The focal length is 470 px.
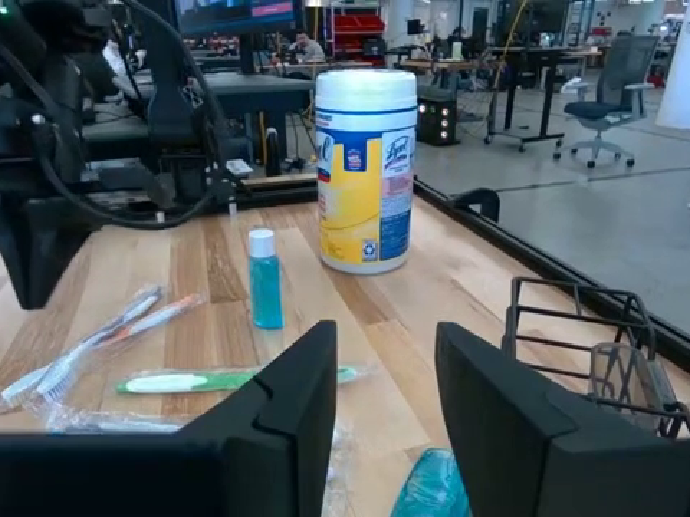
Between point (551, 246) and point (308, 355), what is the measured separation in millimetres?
2893

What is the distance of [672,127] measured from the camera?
5.358 meters

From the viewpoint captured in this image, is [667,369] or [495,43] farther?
[495,43]

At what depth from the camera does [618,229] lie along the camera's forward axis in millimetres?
2923

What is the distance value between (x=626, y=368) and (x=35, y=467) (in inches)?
11.03

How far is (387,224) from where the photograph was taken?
1.681 ft

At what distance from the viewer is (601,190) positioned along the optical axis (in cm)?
362.8

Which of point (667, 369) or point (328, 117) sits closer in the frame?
point (667, 369)

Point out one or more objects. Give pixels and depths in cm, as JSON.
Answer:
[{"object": "small blue bottle", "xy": [262, 280], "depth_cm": 42.0}]

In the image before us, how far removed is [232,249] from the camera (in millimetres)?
605

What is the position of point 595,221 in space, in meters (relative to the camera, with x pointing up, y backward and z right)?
(0.237, -3.027, 1.624)

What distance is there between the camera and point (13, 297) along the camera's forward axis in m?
0.492

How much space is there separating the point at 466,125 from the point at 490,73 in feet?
2.149

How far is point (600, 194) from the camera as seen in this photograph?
352.4 centimetres

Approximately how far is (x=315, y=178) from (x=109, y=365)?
0.523 m

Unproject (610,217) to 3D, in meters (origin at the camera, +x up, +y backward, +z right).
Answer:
(0.272, -3.102, 1.761)

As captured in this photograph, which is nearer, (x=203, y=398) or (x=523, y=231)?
(x=203, y=398)

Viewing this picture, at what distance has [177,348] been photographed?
1.346ft
